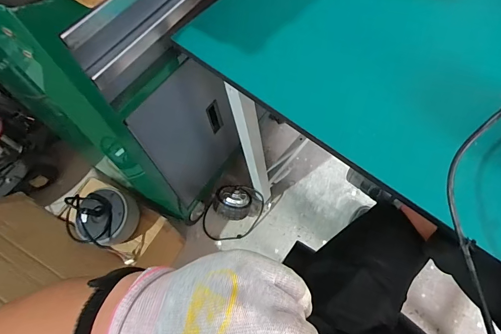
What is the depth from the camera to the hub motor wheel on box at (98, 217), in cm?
88.0
